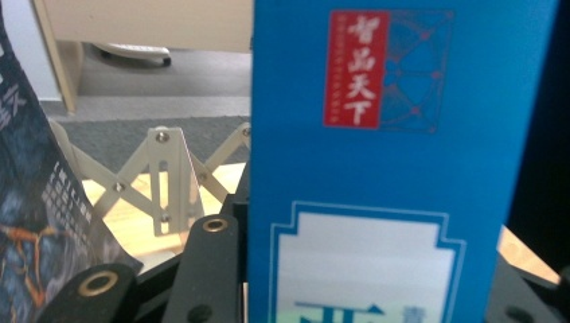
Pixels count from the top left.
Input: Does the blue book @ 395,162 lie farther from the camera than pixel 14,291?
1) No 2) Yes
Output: 1)
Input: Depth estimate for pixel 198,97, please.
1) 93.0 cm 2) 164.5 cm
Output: 2)
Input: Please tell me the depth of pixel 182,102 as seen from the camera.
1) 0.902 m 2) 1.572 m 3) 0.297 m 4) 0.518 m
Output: 2)
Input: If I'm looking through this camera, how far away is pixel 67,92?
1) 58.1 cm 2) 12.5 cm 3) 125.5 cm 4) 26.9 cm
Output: 3)
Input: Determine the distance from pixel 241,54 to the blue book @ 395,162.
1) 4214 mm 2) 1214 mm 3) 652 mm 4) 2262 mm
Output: 4)
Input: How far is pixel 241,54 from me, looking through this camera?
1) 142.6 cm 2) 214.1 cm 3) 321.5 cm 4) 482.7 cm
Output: 2)
